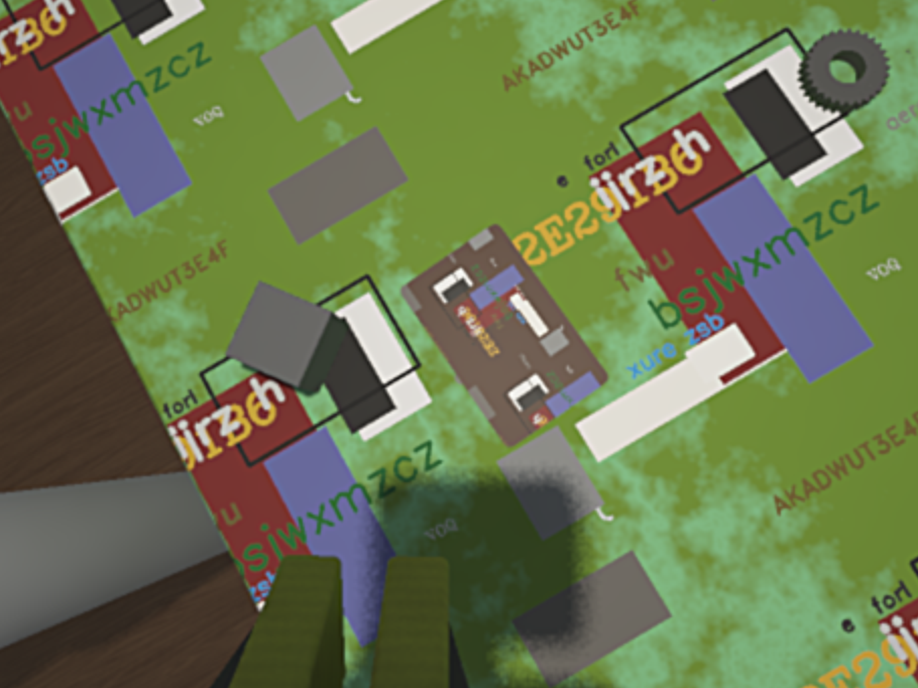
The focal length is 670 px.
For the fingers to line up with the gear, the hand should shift 19 centimeters to the right.
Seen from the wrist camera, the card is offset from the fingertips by 4 centimeters to the right.
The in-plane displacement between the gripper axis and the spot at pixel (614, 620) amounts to 8 centimeters to the right and 13 centimeters down.
